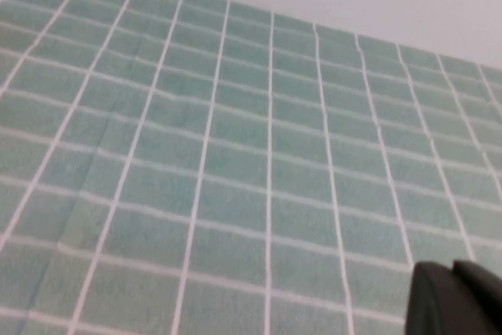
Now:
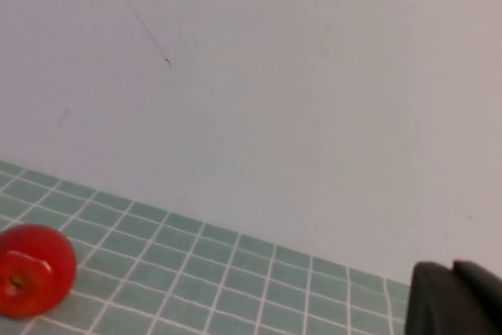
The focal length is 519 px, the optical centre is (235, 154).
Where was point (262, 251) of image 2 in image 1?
[213, 6]
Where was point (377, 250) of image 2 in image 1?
[347, 0]
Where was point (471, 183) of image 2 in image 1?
out of view
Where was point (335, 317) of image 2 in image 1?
[302, 71]
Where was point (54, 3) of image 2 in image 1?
out of view
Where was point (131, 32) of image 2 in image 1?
out of view
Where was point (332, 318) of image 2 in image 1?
[299, 72]
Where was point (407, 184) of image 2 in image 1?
out of view
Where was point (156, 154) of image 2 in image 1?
out of view
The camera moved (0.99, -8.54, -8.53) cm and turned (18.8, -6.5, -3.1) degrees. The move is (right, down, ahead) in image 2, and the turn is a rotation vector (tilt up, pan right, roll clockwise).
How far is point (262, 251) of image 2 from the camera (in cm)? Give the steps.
In image 1: (213, 6)
Lens distortion: small
Corrected for the turn = (213, 6) rotated by (-18.8, 6.5, 3.1) degrees = (275, 181)
Disparity in y = 181 − 251 = -70 px
Pixels from centre = 181 − 154 = 27 px
Depth = (focal length × move down − pixels from centre × move ahead) ÷ disparity = (519 × (-8.54) − 27 × (-8.53)) ÷ (-70) = (-4432.26 − (-230.31)) ÷ (-70) = -4201.95 ÷ (-70) = 60.0 cm
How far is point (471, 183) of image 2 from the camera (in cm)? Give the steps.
In image 1: out of view, so can't triangulate
Depth ≈ 56.7 cm
